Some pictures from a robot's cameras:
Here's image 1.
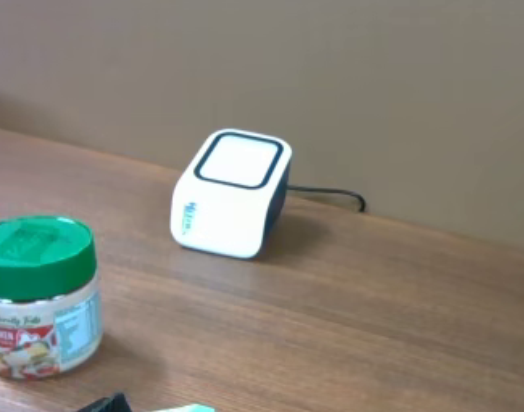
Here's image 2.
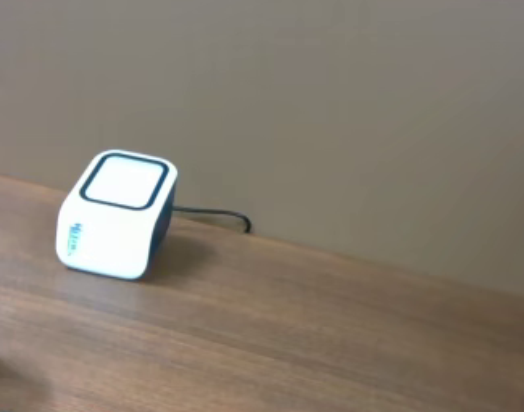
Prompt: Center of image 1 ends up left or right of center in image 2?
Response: left

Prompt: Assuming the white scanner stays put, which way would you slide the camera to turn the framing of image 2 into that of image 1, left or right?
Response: left

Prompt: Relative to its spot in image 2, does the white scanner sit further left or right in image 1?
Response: right

